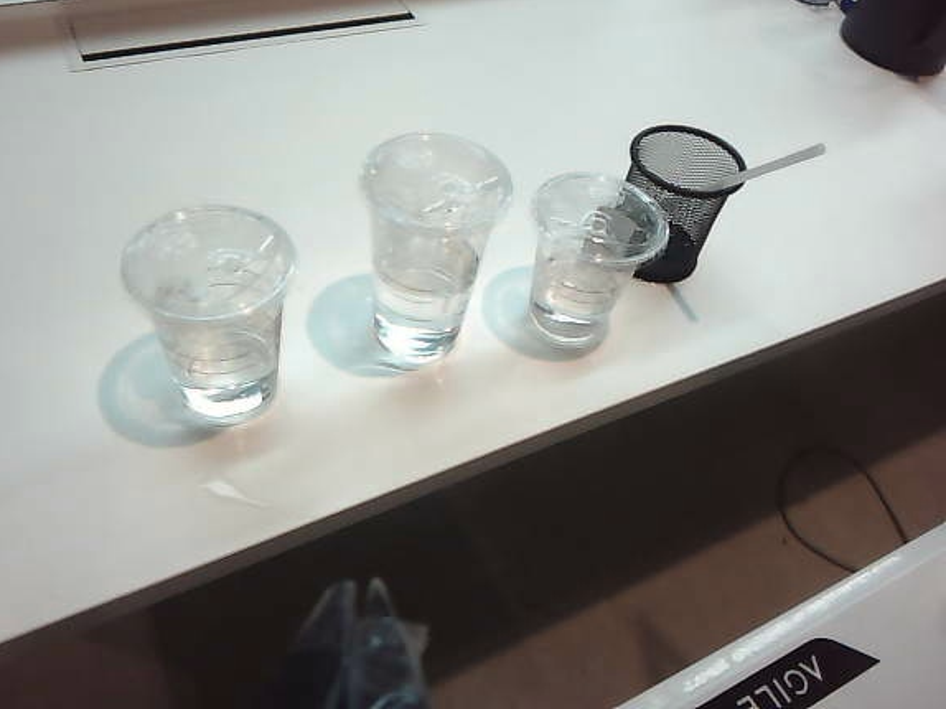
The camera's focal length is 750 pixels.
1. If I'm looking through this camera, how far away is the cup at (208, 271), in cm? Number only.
42.8
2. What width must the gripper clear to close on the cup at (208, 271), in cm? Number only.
8.6
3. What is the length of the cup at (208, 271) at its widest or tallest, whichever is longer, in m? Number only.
0.138
